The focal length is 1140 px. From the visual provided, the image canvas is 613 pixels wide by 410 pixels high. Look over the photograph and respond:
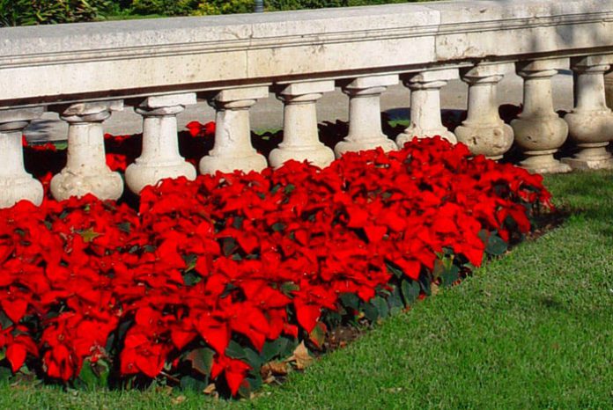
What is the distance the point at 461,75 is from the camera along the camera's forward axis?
6.63 m

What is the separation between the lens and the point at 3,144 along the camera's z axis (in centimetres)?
520

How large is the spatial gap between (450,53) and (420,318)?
201 centimetres

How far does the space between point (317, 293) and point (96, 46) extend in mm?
1587

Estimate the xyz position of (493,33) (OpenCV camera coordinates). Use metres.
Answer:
(1.06, -0.97, 6.43)

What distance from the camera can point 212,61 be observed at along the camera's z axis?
18.0 ft

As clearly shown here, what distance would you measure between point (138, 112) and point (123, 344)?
1.66 m

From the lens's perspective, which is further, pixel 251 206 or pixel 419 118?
pixel 419 118

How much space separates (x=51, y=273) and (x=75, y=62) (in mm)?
1135

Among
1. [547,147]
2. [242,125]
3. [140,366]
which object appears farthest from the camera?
[547,147]

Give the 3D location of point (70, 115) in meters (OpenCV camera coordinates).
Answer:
(-1.11, -0.42, 5.33)

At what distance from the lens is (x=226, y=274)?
14.6 feet

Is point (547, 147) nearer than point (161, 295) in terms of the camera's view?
No

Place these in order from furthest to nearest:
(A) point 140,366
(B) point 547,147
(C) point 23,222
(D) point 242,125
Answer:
(B) point 547,147, (D) point 242,125, (C) point 23,222, (A) point 140,366

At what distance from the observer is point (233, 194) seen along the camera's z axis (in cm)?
524

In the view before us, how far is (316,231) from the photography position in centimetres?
495

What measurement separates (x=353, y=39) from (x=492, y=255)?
4.36 ft

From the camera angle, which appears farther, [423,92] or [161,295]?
[423,92]

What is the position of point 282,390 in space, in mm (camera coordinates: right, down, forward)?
(-90, 690, 4230)

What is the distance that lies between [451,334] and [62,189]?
80.2 inches

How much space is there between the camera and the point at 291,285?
4.52 metres

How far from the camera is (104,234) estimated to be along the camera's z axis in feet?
15.9

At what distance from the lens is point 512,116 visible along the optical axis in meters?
7.69
